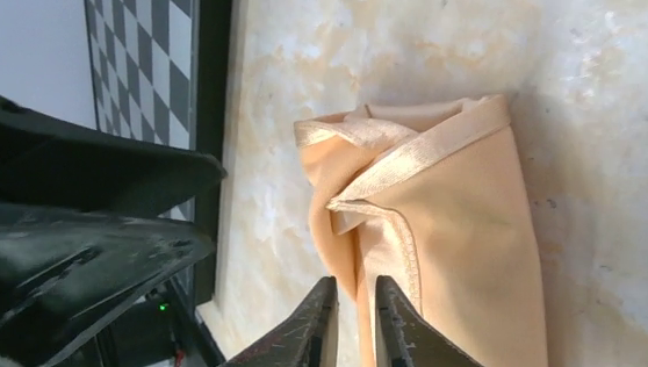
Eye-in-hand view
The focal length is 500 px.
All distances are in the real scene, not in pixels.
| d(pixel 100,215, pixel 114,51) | 33 cm |
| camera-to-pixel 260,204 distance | 30 cm |
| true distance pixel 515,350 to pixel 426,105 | 8 cm |
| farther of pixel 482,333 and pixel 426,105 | pixel 426,105 |
